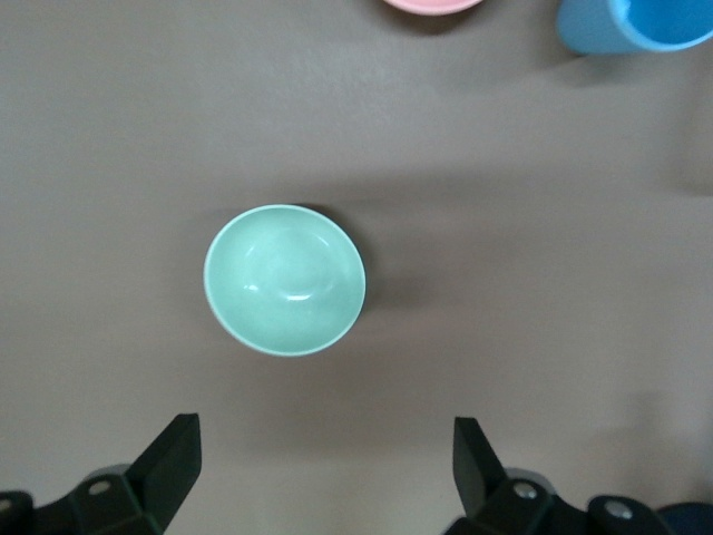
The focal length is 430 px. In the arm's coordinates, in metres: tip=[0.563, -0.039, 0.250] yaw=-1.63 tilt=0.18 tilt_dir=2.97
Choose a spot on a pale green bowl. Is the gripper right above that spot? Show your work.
Pale green bowl: at (283, 272)
Going straight down, the gripper lands at: (348, 264)
Error right in the picture ≈ -0.061 m
Error up in the picture ≈ -0.013 m
Picture right, in the arm's axes = (cos(yaw), sin(yaw)) = (cos(-1.63), sin(-1.63)) = (-0.059, -0.998)
Picture up, in the arm's axes = (-sin(yaw), cos(yaw)) = (0.998, -0.059)
Move = error right · picture right + error up · picture up = -0.061 · (-0.059, -0.998) + (-0.013) · (0.998, -0.059) = (-0.009, 0.062) m
New position = tip + move = (0.563, -0.039) + (-0.009, 0.062) = (0.554, 0.023) m
Distance to move = √((-0.009)² + 0.062²) = 0.063 m
Lined up (within 0.02 m)? 0.063 ≥ 0.02, so no
